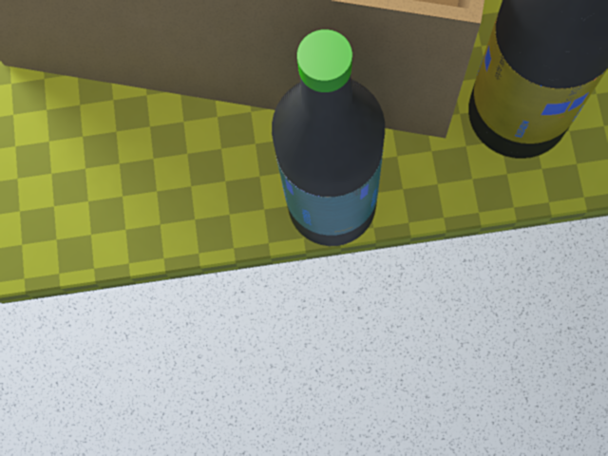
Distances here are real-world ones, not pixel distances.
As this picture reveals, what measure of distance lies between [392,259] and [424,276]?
0.065 m

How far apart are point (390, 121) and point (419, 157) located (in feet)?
0.135

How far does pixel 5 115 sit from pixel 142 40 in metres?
0.180

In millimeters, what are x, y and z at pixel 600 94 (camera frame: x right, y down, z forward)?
(258, -116, 828)

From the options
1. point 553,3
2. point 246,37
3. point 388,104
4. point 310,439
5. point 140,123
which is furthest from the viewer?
point 310,439

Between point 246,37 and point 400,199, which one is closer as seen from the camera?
point 246,37

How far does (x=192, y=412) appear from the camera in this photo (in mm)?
1701

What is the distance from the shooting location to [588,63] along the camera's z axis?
2.055ft

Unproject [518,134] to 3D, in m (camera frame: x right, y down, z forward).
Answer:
(0.171, -0.075, 0.763)

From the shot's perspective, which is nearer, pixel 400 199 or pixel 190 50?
pixel 190 50

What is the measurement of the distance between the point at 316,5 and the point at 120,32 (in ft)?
0.605

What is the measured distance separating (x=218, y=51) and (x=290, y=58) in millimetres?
58

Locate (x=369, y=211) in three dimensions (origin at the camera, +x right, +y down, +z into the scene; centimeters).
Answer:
(5.1, -1.3, 75.1)

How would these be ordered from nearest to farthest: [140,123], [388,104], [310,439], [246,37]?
[246,37] → [388,104] → [140,123] → [310,439]

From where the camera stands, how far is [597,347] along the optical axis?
169.9 cm

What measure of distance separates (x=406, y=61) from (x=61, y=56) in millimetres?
306

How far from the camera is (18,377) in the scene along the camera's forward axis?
5.673 ft

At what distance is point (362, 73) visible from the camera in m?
0.724

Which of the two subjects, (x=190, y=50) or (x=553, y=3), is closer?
(x=553, y=3)

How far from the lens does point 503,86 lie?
2.315 ft

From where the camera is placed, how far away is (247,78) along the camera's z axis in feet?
2.551

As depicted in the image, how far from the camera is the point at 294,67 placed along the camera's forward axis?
739 millimetres

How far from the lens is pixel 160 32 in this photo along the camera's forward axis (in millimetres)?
722
